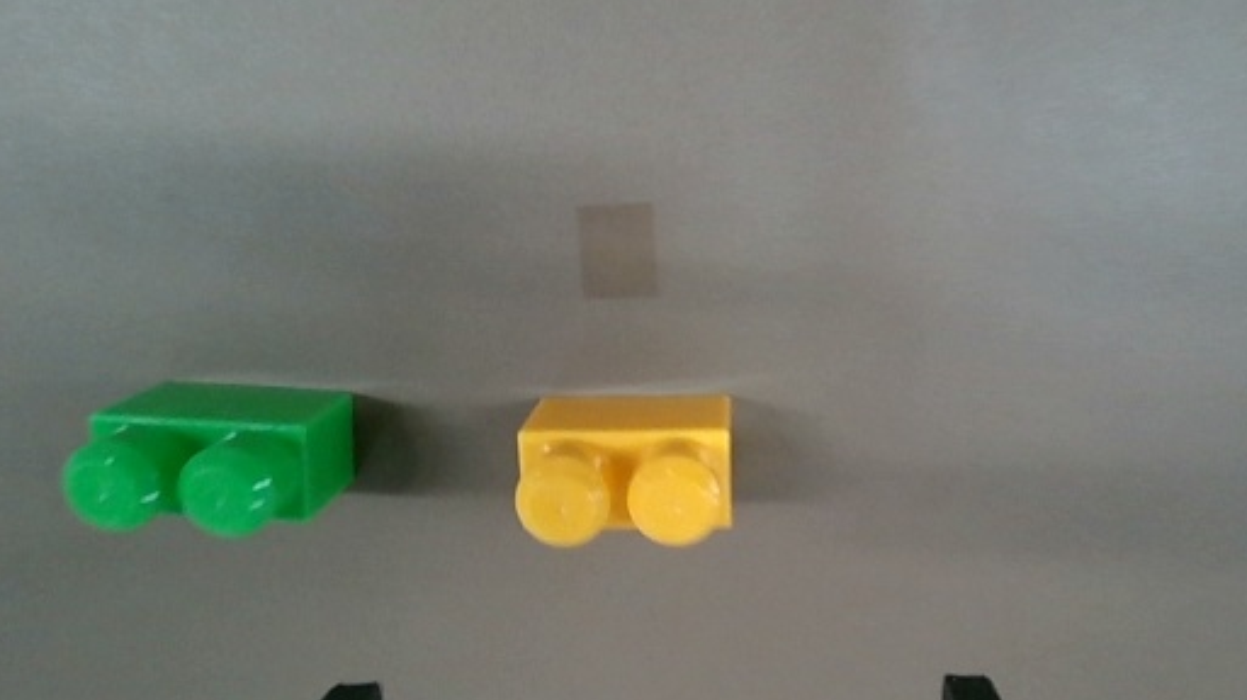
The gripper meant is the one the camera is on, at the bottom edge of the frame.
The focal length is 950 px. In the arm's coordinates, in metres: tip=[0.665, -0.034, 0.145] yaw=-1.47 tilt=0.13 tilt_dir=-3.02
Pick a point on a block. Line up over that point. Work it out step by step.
Block: pixel (608, 463)
Where the gripper would land: (688, 484)
Gap right in the image ≈ -0.024 m
Gap up in the image ≈ 0.000 m
Image right, in the arm's axes = (cos(yaw), sin(yaw)) = (cos(-1.47), sin(-1.47)) = (0.101, -0.995)
Image up, in the arm's axes = (-sin(yaw), cos(yaw)) = (0.995, 0.101)
Move = gap right × image right + gap up × image up = -0.024 × (0.101, -0.995) + 0.000 × (0.995, 0.101) = (-0.002, 0.024) m
New position = tip + move = (0.665, -0.034) + (-0.002, 0.024) = (0.663, -0.010) m
Distance to move = √((-0.002)² + 0.024²) = 0.024 m
Lined up before moving (within 0.02 m)? 0.024 ≥ 0.02, so no
